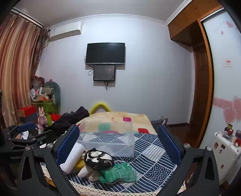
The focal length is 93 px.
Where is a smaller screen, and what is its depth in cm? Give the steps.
Position in the image: (104, 73)
Edges: (93, 73), (115, 73)
Apparent size = 115 - 93 = 22 px
Physical size ~ 38.3 cm
Distance from the camera = focal length * physical size / apparent size = 93 * 38.3 / 22 = 161.9 cm
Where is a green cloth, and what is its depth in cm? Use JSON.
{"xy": [120, 175], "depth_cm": 19.5}
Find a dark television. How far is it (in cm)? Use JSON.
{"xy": [105, 53], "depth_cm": 152.6}
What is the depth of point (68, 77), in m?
1.641
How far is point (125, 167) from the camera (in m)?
0.228
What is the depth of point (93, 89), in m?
1.701
